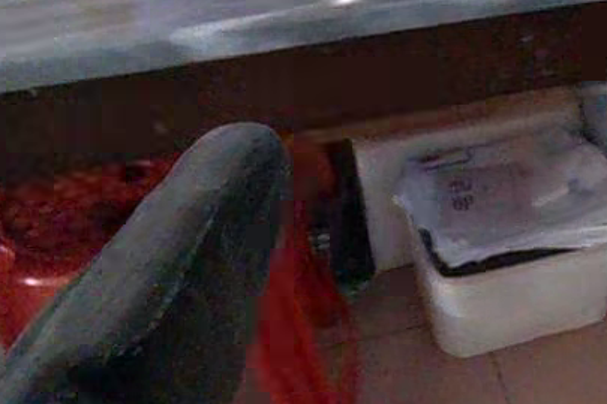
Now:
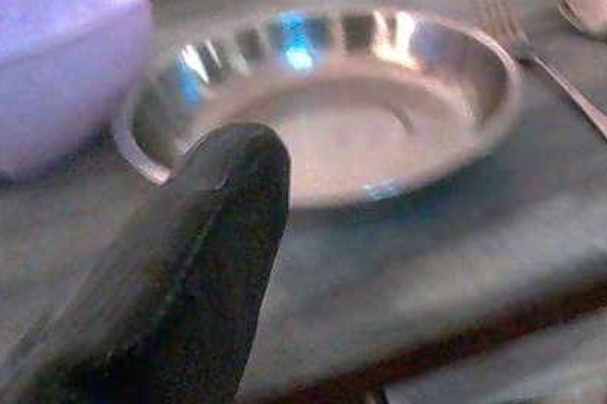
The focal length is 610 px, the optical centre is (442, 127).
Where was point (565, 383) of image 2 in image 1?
[581, 245]
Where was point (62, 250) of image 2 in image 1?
out of view
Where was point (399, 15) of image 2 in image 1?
out of view
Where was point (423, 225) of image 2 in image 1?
out of view
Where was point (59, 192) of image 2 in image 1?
out of view
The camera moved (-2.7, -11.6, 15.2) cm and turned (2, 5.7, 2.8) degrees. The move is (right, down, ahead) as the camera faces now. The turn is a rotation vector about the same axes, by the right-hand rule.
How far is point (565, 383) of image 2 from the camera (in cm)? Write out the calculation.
Same point in image 1: (581, 245)
Lens distortion: small
Corrected for the turn = (581, 245) rotated by (-2, -5.7, -2.8) degrees = (525, 260)
Shift in y = 260 - 383 = -123 px
Pixels from centre = 260 - 127 = 133 px
Depth = (focal length * move down - pixels from centre * move ahead) / shift = (610 * (-11.6) - 133 * 15.2) / (-123) = (-7076 - 2021.6) / (-123) = -9097.6 / (-123) = 74.0 cm
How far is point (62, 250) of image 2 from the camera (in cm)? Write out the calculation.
Same point in image 1: out of view, so can't triangulate
Estimated depth: about 21.1 cm
